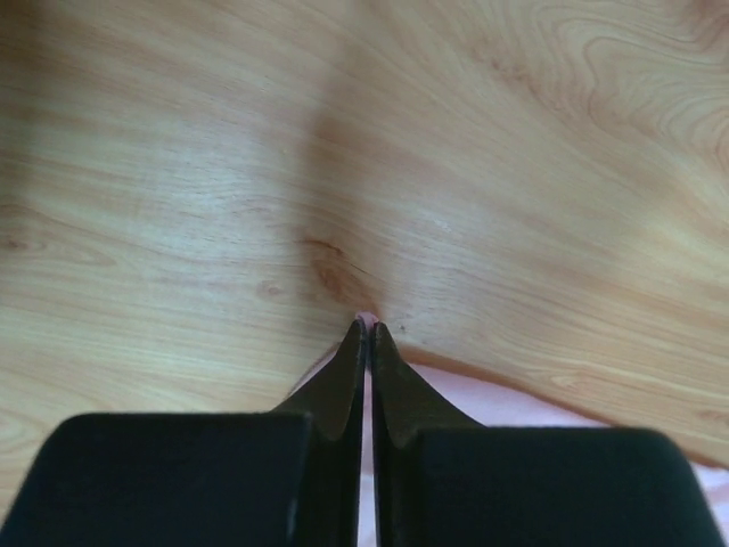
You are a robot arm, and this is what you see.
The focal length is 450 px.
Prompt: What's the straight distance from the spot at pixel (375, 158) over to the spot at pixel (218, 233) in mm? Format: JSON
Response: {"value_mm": 52}

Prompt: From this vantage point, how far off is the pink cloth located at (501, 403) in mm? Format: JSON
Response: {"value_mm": 172}

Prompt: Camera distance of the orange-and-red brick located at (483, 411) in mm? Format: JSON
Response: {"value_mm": null}

